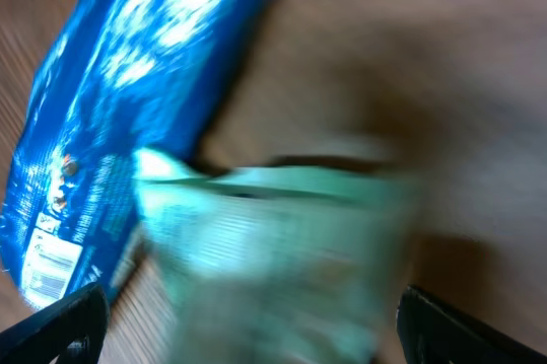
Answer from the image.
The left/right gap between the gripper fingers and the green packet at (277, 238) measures 1 cm to the right.
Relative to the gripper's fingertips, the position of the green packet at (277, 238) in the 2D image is higher.
